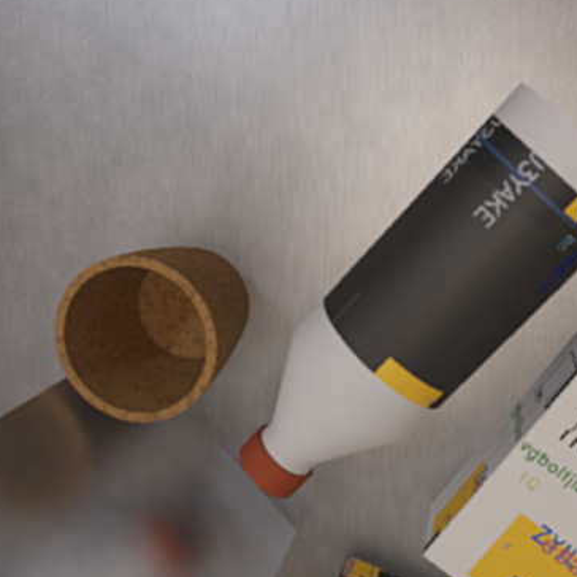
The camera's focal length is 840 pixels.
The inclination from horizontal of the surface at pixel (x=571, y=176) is 4°.
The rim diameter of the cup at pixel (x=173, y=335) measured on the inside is 5.9 centimeters.
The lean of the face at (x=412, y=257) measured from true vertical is 56°.
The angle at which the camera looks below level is 72°.
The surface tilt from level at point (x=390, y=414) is 32°.
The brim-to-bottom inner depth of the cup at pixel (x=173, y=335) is 5.9 centimeters.
